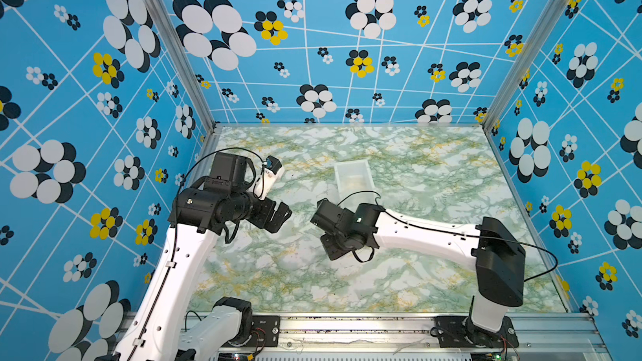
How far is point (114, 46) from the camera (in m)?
0.73
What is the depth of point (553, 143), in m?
0.92
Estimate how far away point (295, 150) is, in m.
1.14
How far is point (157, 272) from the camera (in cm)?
41.3
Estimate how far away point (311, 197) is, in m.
1.01
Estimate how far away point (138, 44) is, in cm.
82.0
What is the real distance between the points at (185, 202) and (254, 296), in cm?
47.8
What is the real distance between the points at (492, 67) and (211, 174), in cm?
102.0
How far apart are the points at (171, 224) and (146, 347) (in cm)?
15.6
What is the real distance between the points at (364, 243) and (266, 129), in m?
0.78
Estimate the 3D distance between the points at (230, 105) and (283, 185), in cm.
42.7
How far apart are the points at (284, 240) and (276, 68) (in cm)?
61.1
